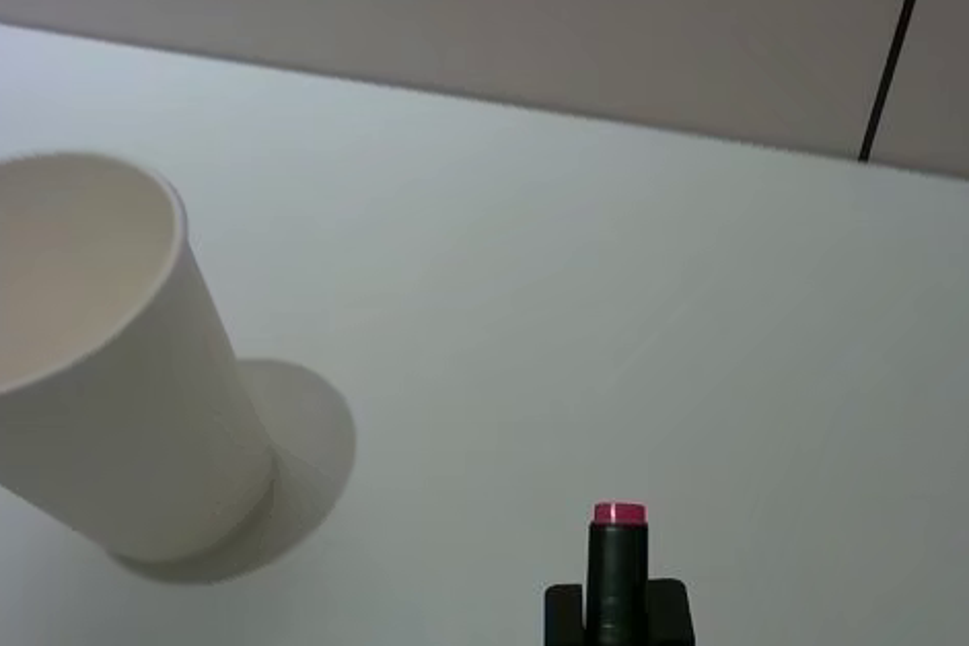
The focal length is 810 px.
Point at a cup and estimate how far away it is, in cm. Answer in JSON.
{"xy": [93, 396], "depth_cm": 18.8}
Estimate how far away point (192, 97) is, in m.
0.432
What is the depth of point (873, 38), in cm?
34.0
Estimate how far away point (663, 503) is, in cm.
28.4
